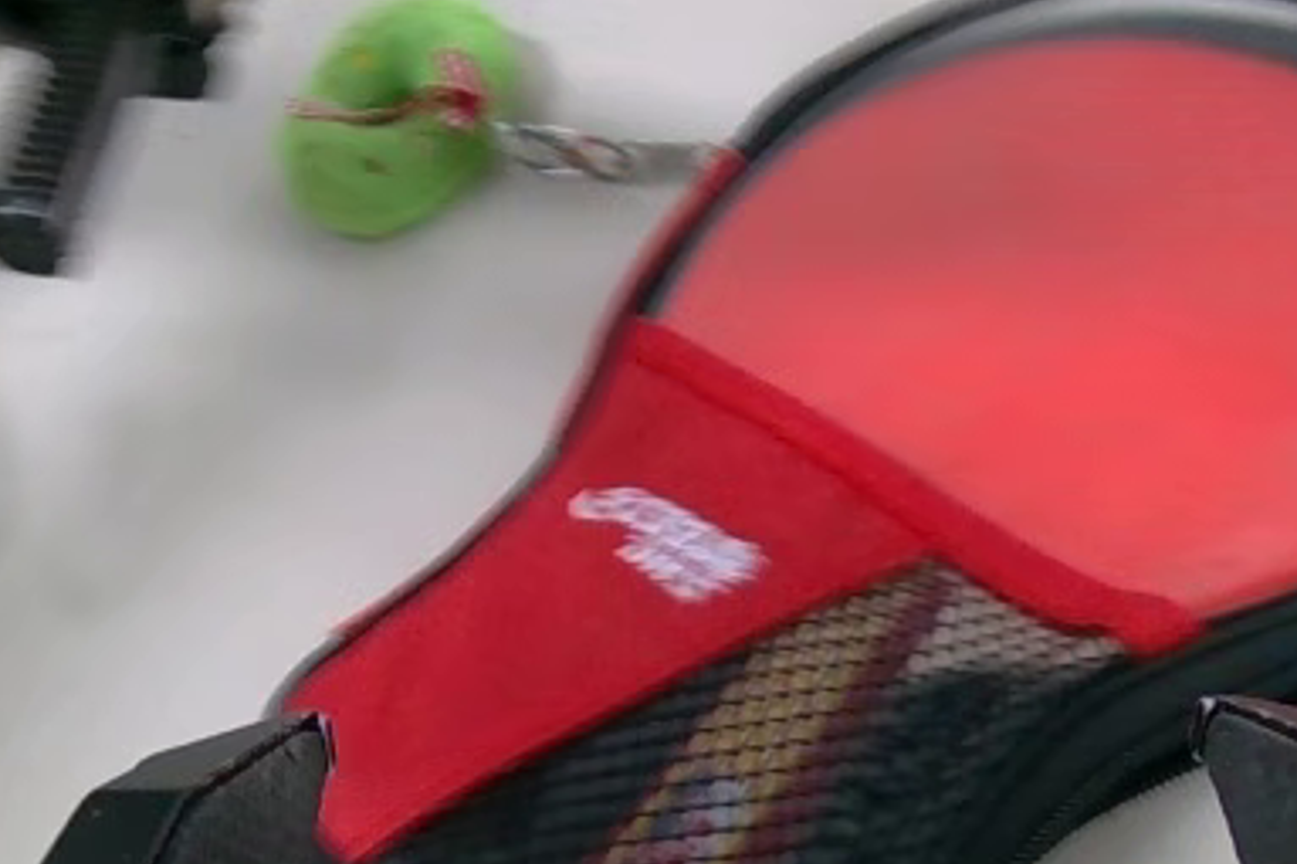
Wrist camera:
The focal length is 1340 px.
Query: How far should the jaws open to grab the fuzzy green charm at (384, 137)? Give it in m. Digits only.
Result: 0.051
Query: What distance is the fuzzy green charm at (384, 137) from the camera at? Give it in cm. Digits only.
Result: 31.3
